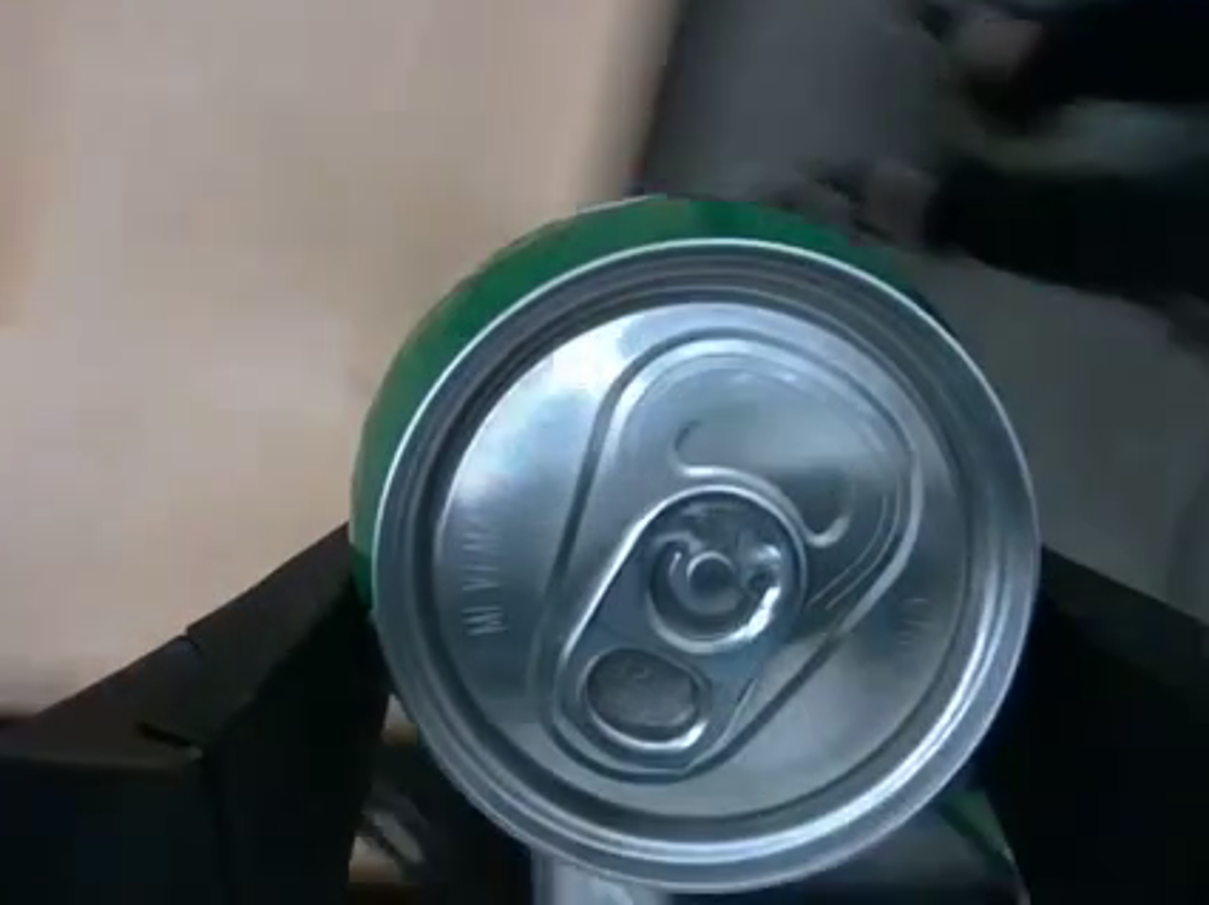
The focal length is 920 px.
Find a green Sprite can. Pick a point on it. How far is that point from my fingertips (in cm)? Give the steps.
Where the fingertips would meet: pixel (667, 563), depth ≈ 11.0 cm
Green Sprite can: pixel (693, 517), depth ≈ 7.7 cm
Ahead = object depth - fingertip depth = 7.7 - 11.0 = -3.3 cm
Right of the fingertips ≈ -0.1 cm
Down from the fingertips ≈ -0.9 cm
Total distance = √(ahead² + right² + down²) = √((-3.3)² + (-0.1)² + (-0.9)²) = 3.4 cm
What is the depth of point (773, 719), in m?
0.079
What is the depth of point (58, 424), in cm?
22.1
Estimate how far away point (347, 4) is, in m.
0.218
